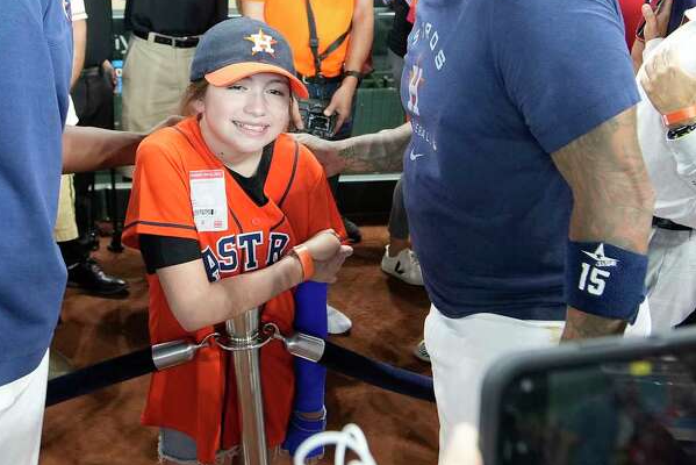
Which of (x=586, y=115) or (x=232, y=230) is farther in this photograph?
(x=232, y=230)

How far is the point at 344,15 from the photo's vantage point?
15.5 feet

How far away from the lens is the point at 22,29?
156 cm

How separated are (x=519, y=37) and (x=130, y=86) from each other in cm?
353

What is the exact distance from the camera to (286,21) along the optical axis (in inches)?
182

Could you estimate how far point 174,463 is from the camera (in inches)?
93.8

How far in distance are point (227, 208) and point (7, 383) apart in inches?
28.6

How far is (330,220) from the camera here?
8.10 feet

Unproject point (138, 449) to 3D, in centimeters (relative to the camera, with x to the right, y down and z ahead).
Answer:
(-79, 81, 357)

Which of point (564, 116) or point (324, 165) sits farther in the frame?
point (324, 165)

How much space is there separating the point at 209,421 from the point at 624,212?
3.85 feet

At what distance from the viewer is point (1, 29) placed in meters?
1.53

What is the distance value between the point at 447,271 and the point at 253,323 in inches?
18.7

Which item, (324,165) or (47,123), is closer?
(47,123)

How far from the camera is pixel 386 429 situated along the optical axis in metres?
3.74

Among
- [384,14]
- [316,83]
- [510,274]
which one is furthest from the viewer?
[384,14]

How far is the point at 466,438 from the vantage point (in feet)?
2.18

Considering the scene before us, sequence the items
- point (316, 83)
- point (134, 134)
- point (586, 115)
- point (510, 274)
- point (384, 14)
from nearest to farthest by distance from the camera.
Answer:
point (586, 115) → point (510, 274) → point (134, 134) → point (316, 83) → point (384, 14)

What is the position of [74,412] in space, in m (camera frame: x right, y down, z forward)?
(-1.10, 0.72, 3.80)

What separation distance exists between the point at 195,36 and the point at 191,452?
9.43ft

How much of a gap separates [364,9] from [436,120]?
120 inches

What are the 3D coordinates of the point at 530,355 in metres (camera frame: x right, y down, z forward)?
(0.13, 0.08, 0.67)

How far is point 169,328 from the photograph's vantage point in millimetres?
2416
